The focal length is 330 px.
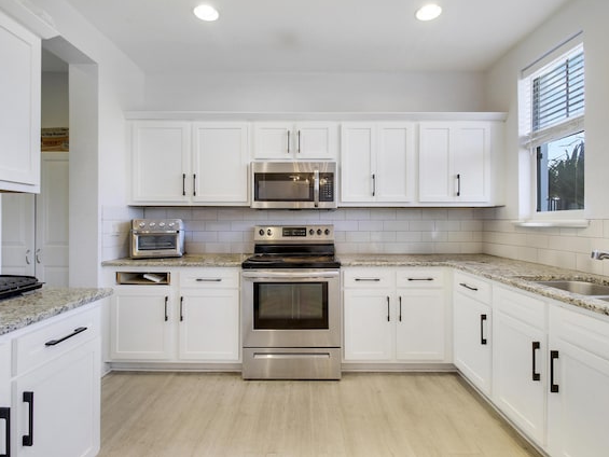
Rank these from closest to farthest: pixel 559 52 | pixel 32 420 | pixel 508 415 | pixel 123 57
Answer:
1. pixel 32 420
2. pixel 508 415
3. pixel 559 52
4. pixel 123 57

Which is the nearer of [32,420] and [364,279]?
[32,420]

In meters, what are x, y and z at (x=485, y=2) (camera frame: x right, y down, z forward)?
(1.21, -1.51, 2.24)

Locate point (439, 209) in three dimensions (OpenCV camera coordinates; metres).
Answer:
(1.35, -0.19, 3.34)

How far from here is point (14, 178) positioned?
1.43 m

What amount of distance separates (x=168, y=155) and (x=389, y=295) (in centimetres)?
230

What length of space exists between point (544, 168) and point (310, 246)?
2035mm

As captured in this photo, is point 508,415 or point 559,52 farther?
point 559,52

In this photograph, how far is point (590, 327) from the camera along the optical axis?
1.36 m

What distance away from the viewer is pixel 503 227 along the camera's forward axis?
9.88ft

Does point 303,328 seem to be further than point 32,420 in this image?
Yes

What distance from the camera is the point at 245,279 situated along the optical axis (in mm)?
2663

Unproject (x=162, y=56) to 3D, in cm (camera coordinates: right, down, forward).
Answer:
(-129, -156, 300)

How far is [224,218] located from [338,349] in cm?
166

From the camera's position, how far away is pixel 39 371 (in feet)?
3.99

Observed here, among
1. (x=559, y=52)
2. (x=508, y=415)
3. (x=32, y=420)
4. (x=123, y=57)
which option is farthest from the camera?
(x=123, y=57)

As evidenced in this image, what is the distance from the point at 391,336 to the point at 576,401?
4.50ft

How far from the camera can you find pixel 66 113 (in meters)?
3.24

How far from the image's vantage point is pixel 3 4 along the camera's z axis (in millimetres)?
1336

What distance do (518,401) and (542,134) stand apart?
77.6 inches

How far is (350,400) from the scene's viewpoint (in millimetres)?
2350

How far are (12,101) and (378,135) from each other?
251cm

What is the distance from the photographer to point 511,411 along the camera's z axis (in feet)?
6.28
